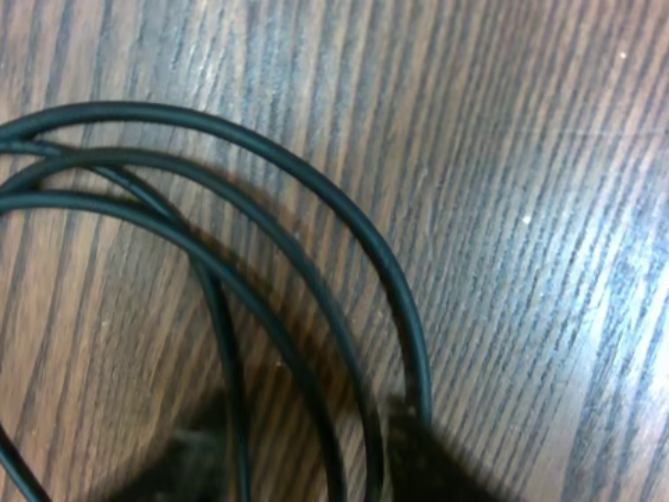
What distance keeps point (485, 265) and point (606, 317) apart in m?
0.030

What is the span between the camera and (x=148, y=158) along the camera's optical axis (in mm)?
95

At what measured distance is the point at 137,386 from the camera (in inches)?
4.27

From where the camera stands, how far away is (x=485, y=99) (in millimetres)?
94

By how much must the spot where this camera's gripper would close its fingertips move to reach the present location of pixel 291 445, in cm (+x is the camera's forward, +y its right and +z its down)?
(1.5, -0.5, 1.4)

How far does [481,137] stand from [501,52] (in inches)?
0.67

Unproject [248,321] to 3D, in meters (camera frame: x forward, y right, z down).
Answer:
(0.104, -0.020, 0.016)

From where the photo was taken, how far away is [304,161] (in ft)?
0.318

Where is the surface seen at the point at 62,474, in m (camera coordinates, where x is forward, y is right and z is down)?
(0.114, -0.071, 0.058)

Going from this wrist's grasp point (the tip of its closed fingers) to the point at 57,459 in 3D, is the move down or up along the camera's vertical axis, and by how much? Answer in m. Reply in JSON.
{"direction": "down", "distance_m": 0.020}

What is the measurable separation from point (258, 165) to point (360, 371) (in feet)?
0.172

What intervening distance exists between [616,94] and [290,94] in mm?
66

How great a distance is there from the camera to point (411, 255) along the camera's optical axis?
0.331 ft

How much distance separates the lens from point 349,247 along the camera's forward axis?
10.0 cm

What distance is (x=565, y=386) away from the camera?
106 mm

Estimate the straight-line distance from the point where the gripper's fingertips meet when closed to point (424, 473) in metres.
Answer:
0.026

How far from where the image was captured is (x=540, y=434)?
10.8 centimetres

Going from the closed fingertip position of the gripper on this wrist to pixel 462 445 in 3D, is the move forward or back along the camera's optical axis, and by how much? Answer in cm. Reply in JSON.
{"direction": "back", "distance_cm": 2.6}

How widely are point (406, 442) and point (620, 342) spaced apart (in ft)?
0.175

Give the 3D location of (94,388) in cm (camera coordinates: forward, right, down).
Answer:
(10.9, -6.0, 3.4)

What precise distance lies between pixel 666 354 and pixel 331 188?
8.4 cm

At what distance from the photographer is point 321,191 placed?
0.315 ft
